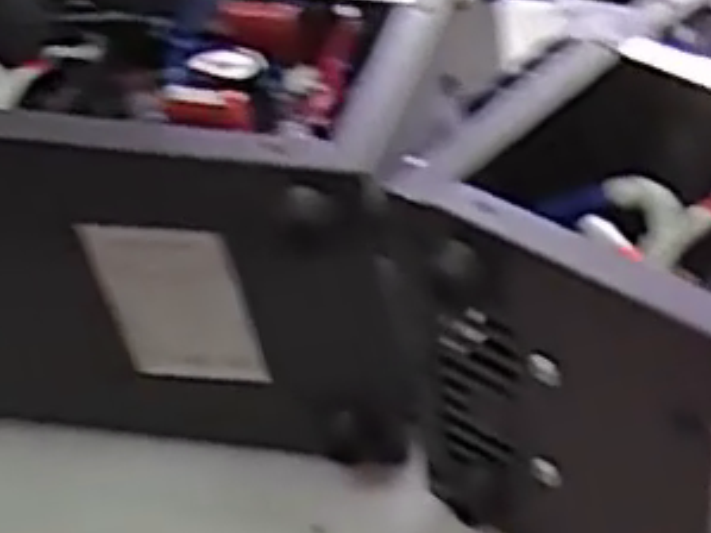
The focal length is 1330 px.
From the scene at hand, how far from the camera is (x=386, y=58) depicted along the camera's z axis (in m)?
0.494

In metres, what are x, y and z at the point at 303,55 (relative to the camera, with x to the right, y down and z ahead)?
(-0.019, -0.081, 0.538)

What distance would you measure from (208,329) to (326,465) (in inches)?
2.95

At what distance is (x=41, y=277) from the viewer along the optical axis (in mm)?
525

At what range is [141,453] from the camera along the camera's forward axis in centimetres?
57.5

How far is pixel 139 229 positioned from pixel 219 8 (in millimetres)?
105

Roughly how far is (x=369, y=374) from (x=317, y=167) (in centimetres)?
9.4

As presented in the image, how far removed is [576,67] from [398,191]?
9.1 cm

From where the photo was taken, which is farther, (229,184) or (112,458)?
(112,458)

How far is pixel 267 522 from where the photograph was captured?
1.750 feet

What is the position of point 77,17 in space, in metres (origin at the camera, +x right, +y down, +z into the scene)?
(-0.105, -0.095, 0.555)

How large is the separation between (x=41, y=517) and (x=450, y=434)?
0.173m

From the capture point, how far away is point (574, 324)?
40.7 centimetres

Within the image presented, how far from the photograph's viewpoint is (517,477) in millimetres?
476

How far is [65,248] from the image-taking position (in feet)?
1.674

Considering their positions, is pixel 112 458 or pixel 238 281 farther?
pixel 112 458

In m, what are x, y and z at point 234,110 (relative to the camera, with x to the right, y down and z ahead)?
(-0.041, -0.054, 0.487)

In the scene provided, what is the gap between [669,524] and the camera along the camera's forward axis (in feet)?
1.429

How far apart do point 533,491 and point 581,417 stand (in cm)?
5.4

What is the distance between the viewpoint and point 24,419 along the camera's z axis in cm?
58.9

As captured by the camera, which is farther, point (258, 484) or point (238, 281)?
point (258, 484)
